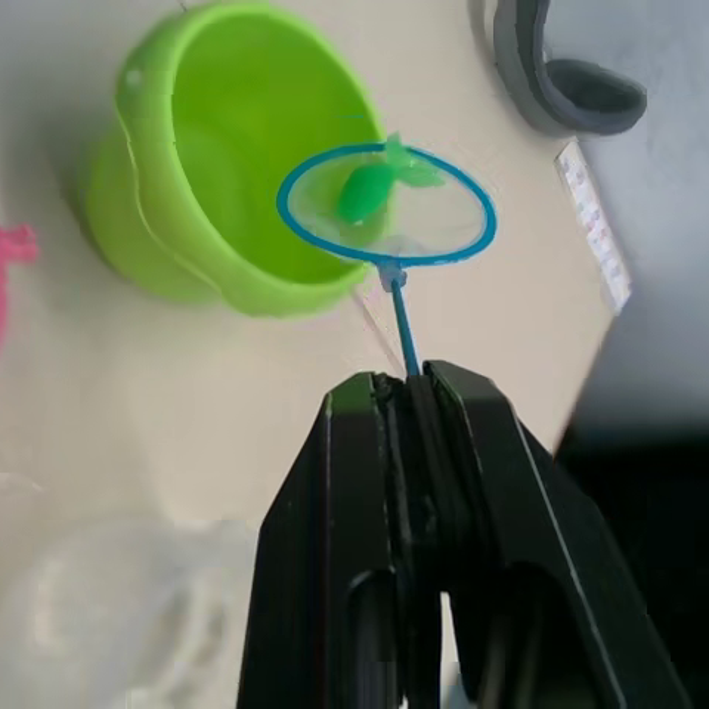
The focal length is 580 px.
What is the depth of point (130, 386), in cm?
25.8
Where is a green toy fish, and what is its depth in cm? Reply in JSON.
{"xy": [368, 188], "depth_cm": 20.5}
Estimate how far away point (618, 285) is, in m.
0.69
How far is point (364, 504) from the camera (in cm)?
6.1
